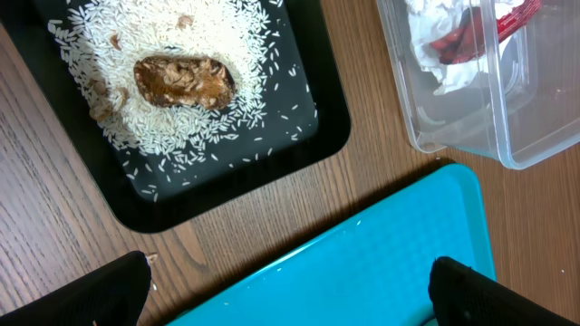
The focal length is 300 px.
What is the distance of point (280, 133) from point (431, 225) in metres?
0.221

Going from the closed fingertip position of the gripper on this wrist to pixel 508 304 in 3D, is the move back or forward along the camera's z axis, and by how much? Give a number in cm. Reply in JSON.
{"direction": "back", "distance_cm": 3.1}

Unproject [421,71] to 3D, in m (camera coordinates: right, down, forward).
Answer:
(0.125, -0.089, 0.282)

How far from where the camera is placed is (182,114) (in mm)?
228

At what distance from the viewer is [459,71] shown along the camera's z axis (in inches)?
9.51

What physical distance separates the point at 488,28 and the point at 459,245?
27.3 cm

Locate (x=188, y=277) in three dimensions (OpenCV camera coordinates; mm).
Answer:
(-92, 101, 260)

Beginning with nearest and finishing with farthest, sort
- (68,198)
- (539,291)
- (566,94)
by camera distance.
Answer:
1. (68,198)
2. (566,94)
3. (539,291)

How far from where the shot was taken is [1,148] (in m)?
0.200

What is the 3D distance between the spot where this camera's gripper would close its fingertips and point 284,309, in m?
0.233

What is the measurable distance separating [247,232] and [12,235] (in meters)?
0.173

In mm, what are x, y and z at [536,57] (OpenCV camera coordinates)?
(282, -123, 336)

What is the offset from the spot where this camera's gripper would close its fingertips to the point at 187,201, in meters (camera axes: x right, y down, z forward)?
(-0.085, -0.003, 0.145)

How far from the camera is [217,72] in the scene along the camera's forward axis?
21.8 centimetres

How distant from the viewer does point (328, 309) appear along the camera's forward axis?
0.318 metres

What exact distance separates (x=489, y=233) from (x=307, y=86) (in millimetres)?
325

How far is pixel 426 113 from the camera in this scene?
296 mm

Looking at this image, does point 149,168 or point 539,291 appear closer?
point 149,168

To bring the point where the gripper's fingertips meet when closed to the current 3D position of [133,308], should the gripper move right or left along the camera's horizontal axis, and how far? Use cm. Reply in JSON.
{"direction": "left", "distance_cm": 4.6}

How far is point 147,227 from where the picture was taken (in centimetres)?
22.0

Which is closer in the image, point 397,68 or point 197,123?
point 197,123

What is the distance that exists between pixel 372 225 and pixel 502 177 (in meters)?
0.202

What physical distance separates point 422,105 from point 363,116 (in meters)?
0.062

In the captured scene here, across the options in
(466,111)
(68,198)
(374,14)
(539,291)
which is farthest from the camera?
(539,291)

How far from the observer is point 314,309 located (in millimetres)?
312

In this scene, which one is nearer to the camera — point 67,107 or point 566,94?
point 67,107

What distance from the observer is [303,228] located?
0.952ft
